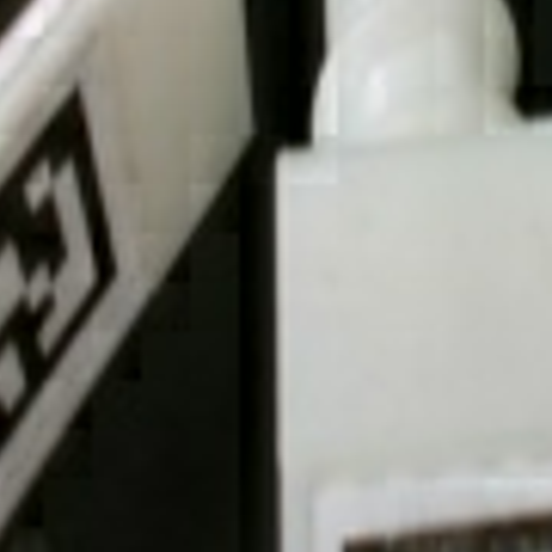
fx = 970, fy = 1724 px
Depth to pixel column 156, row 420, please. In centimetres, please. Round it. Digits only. 12
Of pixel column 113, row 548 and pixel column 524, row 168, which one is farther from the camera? pixel column 113, row 548
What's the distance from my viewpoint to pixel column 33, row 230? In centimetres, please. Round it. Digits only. 10
